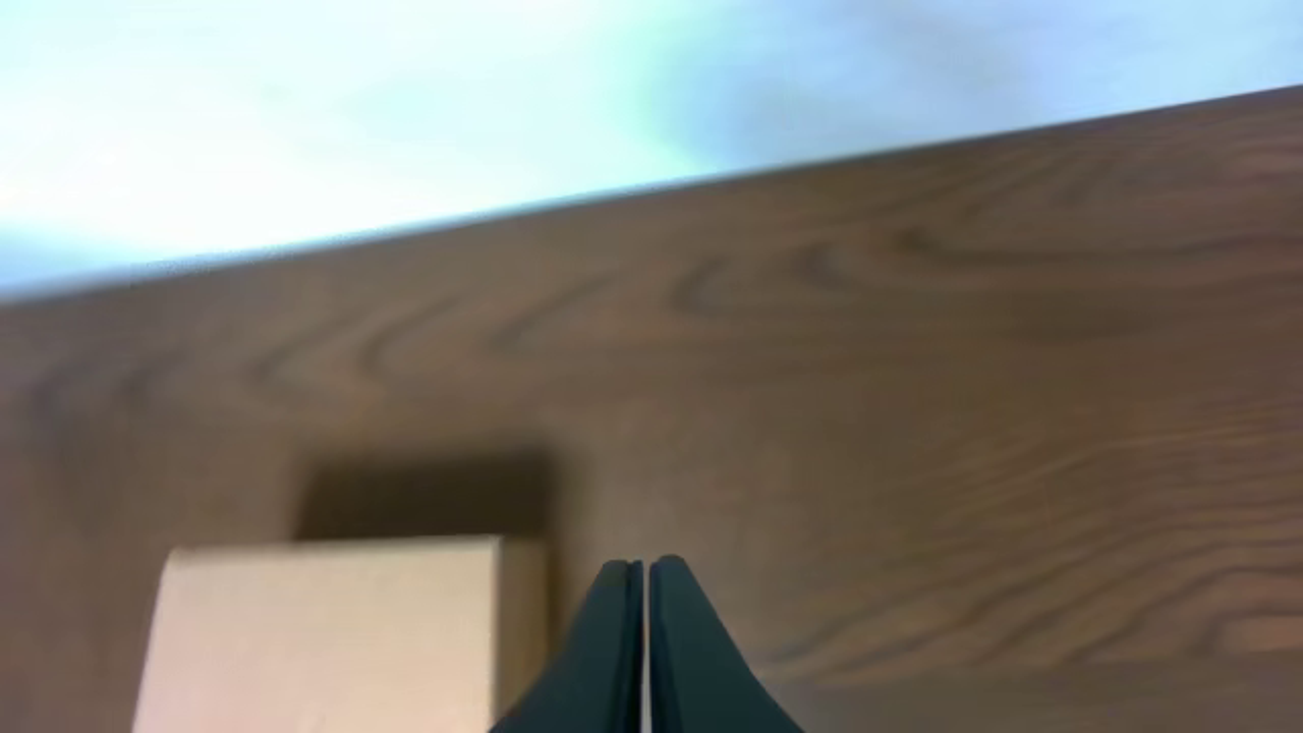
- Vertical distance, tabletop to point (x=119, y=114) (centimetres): 18.4
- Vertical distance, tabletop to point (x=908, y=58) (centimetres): 10.2
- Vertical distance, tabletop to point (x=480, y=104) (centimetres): 13.5
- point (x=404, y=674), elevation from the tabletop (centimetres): 10.3
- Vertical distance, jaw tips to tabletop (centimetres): 34.5
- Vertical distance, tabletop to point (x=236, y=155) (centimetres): 13.5
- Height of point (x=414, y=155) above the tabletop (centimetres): 9.8
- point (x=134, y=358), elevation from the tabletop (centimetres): 0.0
